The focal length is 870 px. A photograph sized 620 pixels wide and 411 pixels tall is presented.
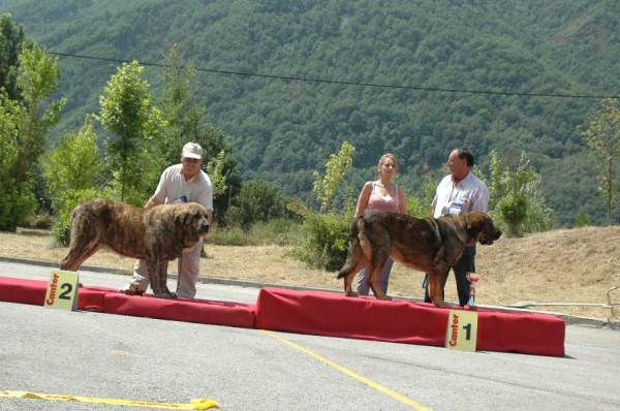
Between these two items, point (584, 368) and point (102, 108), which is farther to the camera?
point (102, 108)

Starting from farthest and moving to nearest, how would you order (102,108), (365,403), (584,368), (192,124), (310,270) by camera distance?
(192,124)
(102,108)
(310,270)
(584,368)
(365,403)

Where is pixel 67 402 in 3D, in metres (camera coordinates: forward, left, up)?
(5.69, 1.58, -1.29)

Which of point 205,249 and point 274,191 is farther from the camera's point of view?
point 274,191

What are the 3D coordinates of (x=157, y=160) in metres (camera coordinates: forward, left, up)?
(57.72, 10.10, 2.98)

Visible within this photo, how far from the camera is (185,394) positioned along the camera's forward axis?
627 cm

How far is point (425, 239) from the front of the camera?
10.5 meters

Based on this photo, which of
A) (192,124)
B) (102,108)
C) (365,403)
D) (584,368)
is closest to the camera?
(365,403)

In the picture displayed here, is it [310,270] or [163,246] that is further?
[310,270]

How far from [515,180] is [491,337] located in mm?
40978

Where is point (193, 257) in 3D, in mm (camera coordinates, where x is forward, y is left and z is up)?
(11328, 1512, -679)

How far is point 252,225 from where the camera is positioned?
154 ft

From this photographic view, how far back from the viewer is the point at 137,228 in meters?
10.5

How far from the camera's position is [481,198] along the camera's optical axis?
11359 mm

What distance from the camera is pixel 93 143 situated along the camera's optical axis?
40.4m

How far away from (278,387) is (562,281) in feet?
60.9

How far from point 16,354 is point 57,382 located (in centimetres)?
111

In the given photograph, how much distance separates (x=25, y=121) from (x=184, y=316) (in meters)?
36.9

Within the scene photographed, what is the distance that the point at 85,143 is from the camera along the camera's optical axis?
131 ft

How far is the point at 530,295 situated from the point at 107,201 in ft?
45.7

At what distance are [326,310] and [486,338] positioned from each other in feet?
6.43

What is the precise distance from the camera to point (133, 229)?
10547mm

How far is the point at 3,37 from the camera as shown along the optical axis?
200ft
